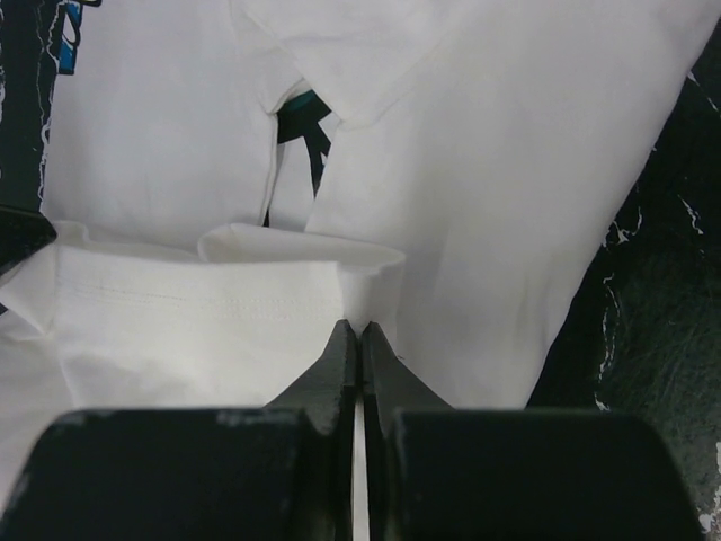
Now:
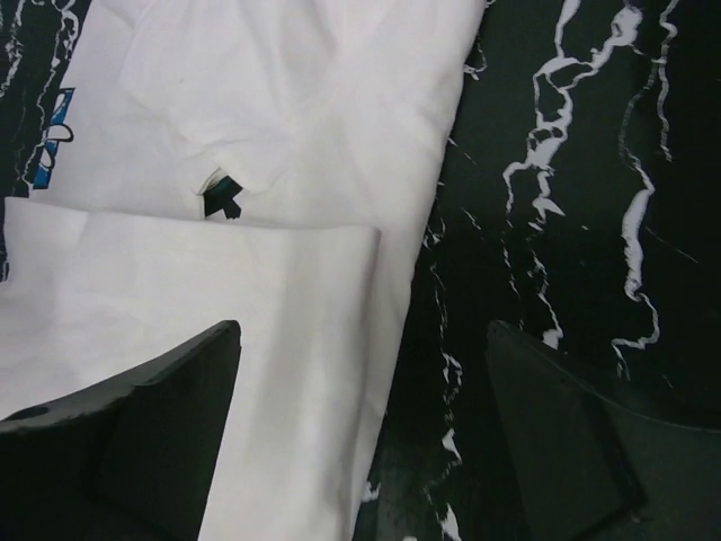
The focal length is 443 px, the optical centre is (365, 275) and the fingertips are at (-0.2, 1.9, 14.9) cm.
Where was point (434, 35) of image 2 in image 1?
out of view
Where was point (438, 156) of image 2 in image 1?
[670, 105]
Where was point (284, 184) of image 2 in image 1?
[397, 118]
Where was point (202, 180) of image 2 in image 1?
[276, 94]
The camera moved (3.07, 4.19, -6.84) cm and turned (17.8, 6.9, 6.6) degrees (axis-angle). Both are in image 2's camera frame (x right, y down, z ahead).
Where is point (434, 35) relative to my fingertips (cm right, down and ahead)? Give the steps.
In image 1: out of view, so can't triangulate
Estimated depth ≈ 21.9 cm
Right of the camera ≈ 3.5 cm
Down from the camera ≈ -12.0 cm
From the fingertips = (right, down, depth) − fingertips = (3.5, -12.0, 21.9) − (-0.2, 1.9, 14.9) = (3.7, -13.9, 7.0) cm
Between the fingers? no
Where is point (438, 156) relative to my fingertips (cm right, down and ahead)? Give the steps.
In image 1: (670, 105)
Lens distortion: small
With the camera's turn undone = (670, 105) rotated by (-17.8, -6.9, -6.6) degrees = (568, 230)
Parallax in x = 568 − 438 = 130 px
Pixels from centre = 568 − 365 = 203 px
Depth = (focal length × move right − pixels from centre × move ahead) ÷ parallax = (443 × 3.07 − 203 × (-6.84)) ÷ 130 = (1360.01 − (-1388.52)) ÷ 130 = 2748.53 ÷ 130 = 21.1 cm
Right of the camera = (x − centre x) × depth ÷ focal length = (438 − 365) × 21.1 ÷ 443 = 3.5 cm
Down from the camera = (y − centre y) × depth ÷ focal length = (156 − 275) × 21.1 ÷ 443 = -5.7 cm
From the fingertips = (right, down, depth) − fingertips = (3.5, -5.7, 21.1) − (-0.2, 1.9, 14.9) = (3.7, -7.6, 6.2) cm
Between the fingers? no
